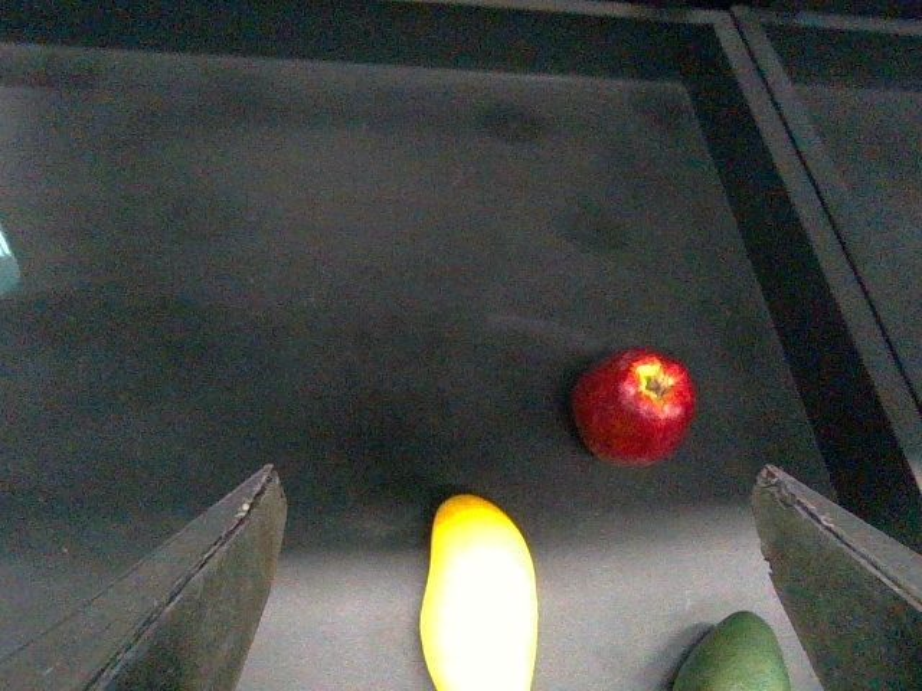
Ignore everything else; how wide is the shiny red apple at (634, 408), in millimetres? 74 millimetres
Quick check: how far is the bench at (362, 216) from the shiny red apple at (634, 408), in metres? 0.269 metres
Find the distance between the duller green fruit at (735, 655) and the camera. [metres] 0.303 metres
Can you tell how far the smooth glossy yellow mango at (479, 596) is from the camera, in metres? 0.295 metres
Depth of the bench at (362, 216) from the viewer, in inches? 18.5 inches
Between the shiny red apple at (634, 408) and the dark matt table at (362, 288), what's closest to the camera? The shiny red apple
